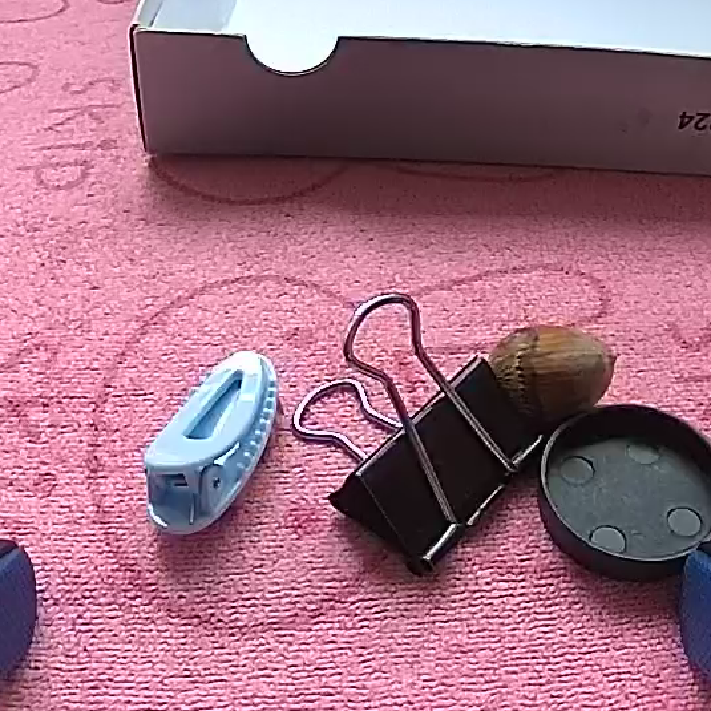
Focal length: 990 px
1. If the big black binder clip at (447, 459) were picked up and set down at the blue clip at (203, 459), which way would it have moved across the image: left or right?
Left.
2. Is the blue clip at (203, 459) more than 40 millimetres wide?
Nope.
